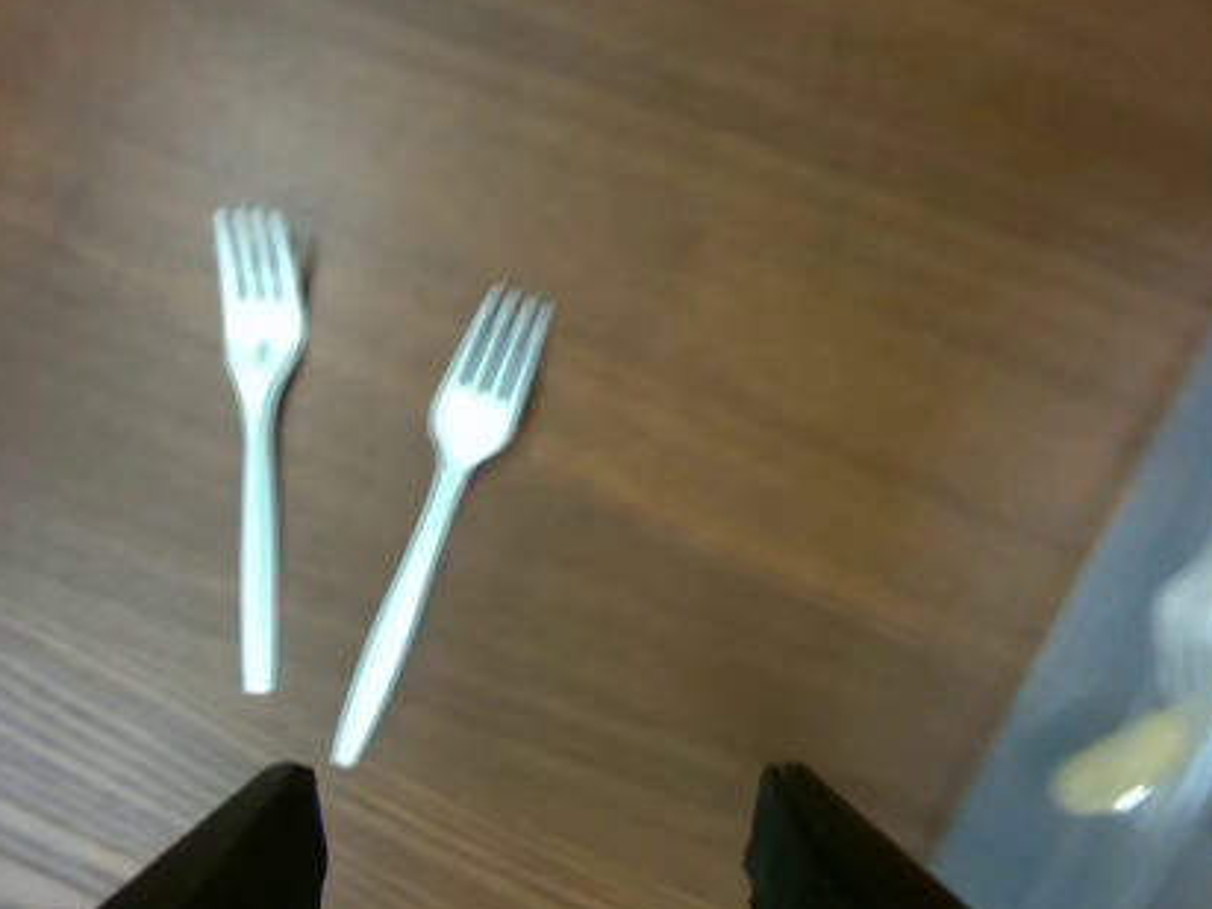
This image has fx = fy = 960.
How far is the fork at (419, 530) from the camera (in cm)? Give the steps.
True size ≈ 14.8 cm
Endpoints: (353, 673), (530, 295)
Apparent size = √((530 - 353)² + (673 - 295)²) = 417 px
Depth = focal length × true size / apparent size = 960 × 14.8 / 417 = 34.1 cm
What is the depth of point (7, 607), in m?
0.342
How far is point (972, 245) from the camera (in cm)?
32.4
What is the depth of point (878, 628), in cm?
33.7
